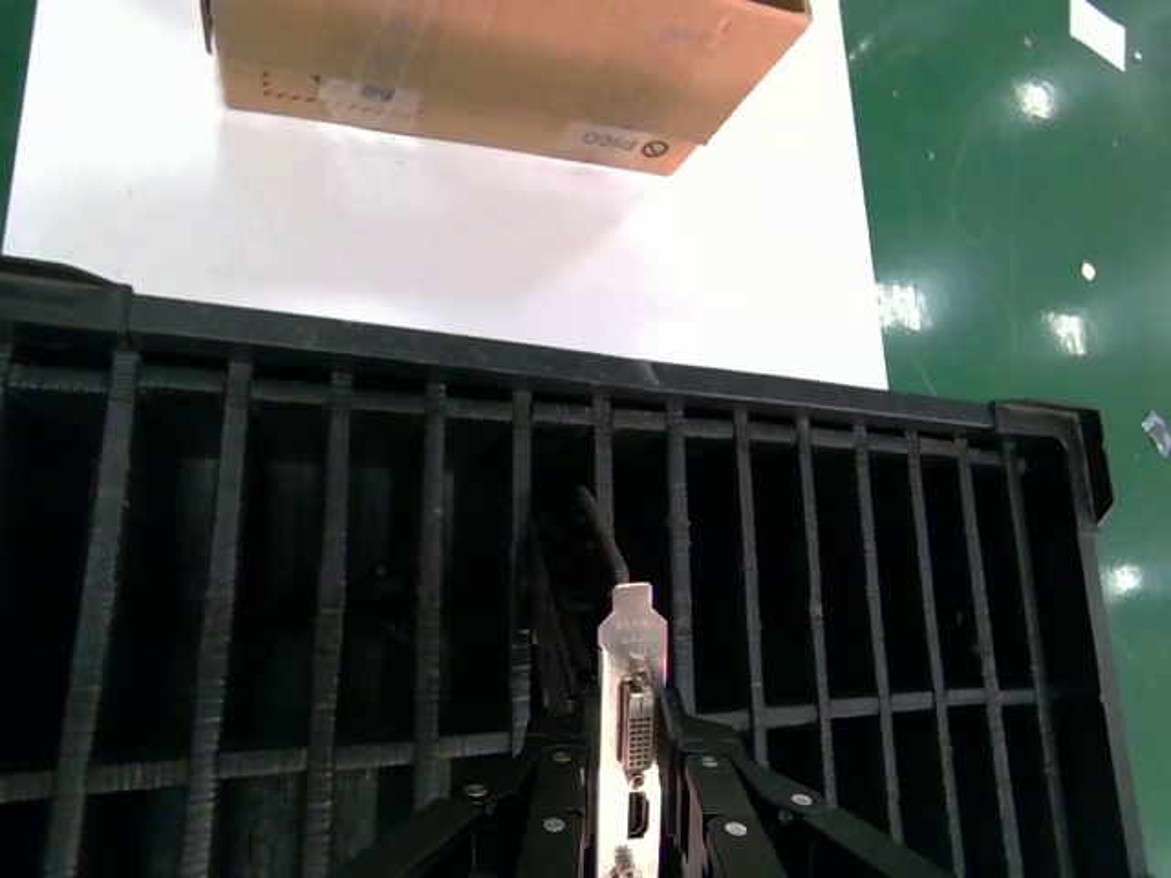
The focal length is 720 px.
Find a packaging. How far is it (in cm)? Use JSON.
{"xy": [624, 83], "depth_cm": 43.0}
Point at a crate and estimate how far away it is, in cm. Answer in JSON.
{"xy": [266, 513], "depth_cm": 37.6}
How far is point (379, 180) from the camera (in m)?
0.455
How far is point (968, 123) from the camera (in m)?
1.875
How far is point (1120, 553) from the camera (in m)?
1.776
